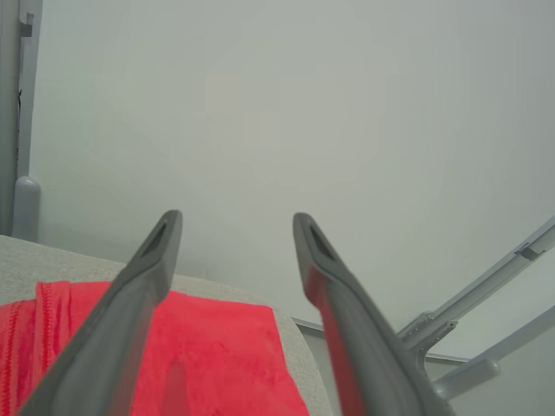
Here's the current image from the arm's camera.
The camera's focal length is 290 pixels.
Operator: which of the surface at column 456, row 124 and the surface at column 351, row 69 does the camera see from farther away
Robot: surface at column 456, row 124
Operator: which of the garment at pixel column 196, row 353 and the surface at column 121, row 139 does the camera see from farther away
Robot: surface at column 121, row 139
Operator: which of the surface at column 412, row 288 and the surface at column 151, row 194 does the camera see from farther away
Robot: surface at column 412, row 288
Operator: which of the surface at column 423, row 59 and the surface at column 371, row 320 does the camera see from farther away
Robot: surface at column 423, row 59
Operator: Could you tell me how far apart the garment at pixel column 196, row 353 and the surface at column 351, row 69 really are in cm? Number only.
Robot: 44.3
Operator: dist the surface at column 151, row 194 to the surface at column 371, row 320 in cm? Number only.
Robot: 51.2
